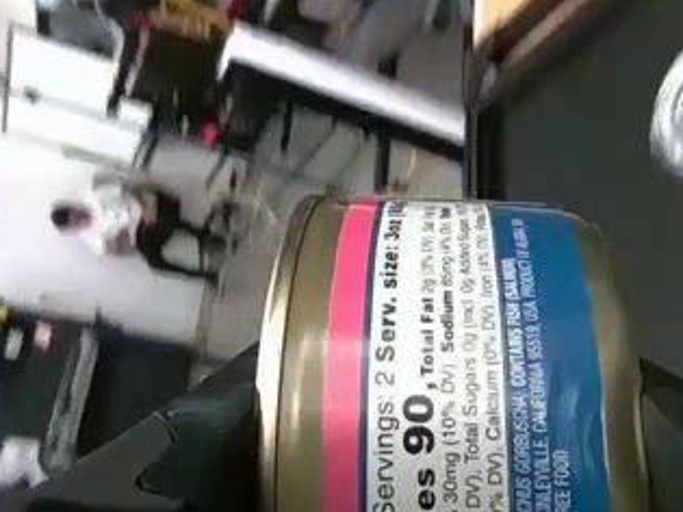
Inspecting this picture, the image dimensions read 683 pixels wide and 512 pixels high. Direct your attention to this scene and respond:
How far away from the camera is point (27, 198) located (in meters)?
4.44

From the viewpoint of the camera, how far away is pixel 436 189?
8.962 ft

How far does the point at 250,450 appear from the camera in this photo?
7.5cm

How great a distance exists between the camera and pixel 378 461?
0.249 feet

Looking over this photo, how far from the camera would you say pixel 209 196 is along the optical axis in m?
4.78

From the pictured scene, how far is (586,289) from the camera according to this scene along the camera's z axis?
86mm

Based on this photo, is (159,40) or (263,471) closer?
(263,471)

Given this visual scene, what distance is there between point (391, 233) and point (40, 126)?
448.7 centimetres

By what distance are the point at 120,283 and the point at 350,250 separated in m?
4.57

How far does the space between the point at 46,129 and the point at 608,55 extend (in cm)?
417.0

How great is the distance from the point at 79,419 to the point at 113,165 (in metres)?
1.99

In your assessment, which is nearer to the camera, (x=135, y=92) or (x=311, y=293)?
(x=311, y=293)

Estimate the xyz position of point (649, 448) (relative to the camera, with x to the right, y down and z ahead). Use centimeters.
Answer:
(3.4, 2.1, 7.5)

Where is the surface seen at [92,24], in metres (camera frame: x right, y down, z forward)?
(-1.287, -1.199, 3.663)

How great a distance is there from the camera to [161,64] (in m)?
2.44

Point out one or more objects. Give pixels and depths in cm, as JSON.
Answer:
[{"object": "blue-and-pink-labelled tin", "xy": [436, 406], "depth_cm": 7.7}]

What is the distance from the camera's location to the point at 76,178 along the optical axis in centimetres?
455.5

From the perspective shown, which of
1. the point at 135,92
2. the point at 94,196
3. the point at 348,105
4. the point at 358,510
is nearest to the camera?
the point at 358,510
